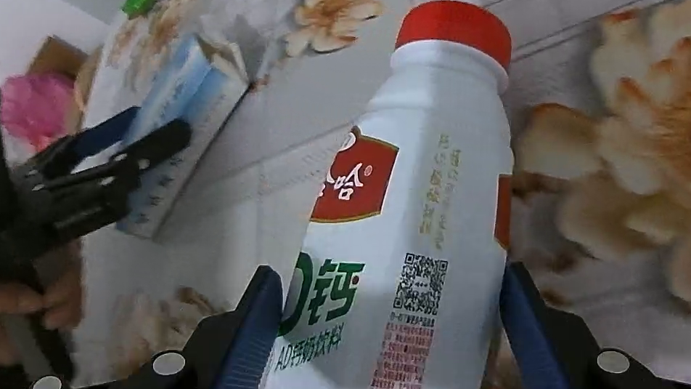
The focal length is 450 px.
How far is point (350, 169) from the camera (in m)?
0.113
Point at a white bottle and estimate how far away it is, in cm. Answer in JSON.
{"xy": [389, 326], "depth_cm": 9.4}
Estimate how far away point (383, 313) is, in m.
0.094
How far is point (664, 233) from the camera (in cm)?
11.9
